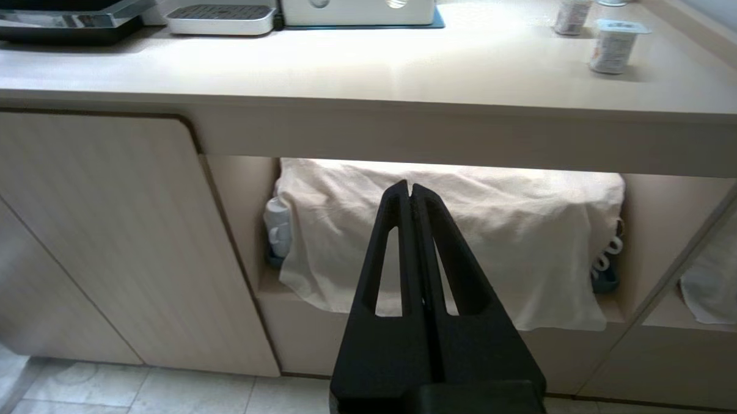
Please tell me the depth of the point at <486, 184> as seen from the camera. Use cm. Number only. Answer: 86.9
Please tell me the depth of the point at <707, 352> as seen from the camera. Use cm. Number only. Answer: 87.3
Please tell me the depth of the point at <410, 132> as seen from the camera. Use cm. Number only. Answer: 55.9
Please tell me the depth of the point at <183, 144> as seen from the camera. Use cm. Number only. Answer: 60.3
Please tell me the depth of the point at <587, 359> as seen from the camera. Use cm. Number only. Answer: 94.3
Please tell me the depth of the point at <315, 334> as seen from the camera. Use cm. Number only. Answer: 98.0
